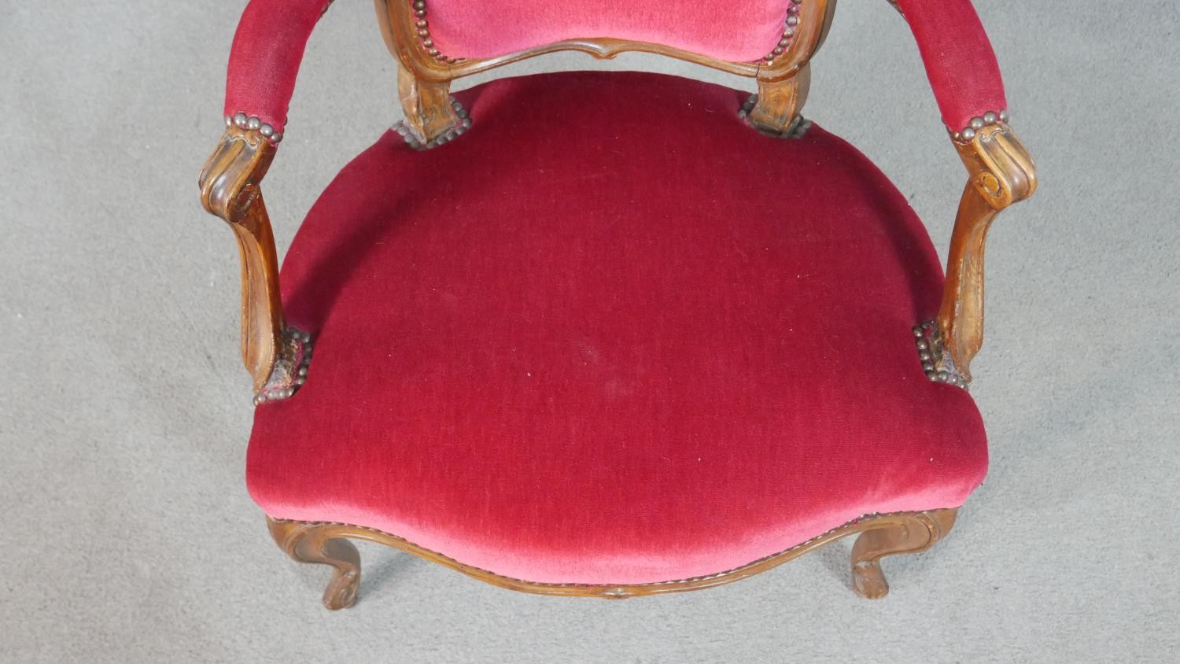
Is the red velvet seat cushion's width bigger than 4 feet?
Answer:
no
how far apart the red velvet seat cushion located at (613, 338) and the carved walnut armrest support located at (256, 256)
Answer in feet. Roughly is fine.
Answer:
1 foot
